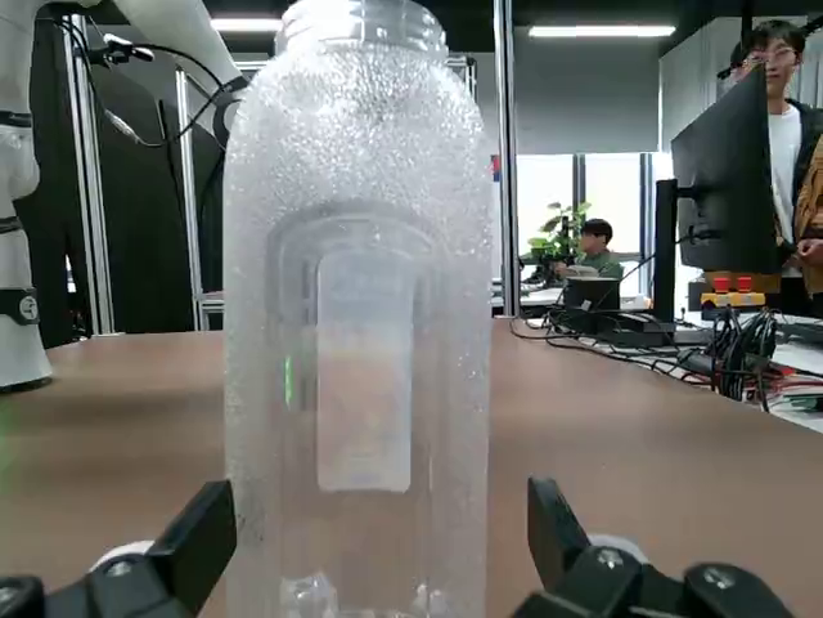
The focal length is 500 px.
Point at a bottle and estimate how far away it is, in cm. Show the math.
Location: (358, 183)
Edge pixels: (226, 309), (489, 309)
Size in the image = 489 − 226 = 263 px
Physical size ≈ 7.5 cm
Distance from the camera = focal length × physical size ÷ size in the image = 500 × 7.5 ÷ 263 = 14.3 cm
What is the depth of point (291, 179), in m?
0.135
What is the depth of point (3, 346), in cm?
71.0
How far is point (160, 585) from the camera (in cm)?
9.4
